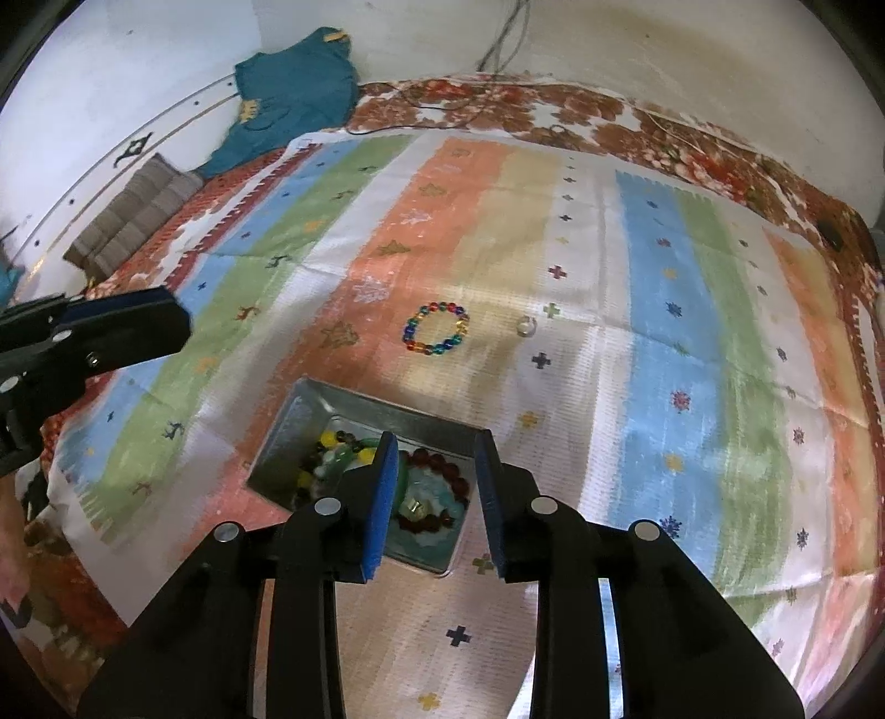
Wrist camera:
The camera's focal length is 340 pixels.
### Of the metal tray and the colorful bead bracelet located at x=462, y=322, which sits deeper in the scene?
The colorful bead bracelet.

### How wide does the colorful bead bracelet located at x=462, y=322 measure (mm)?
61mm.

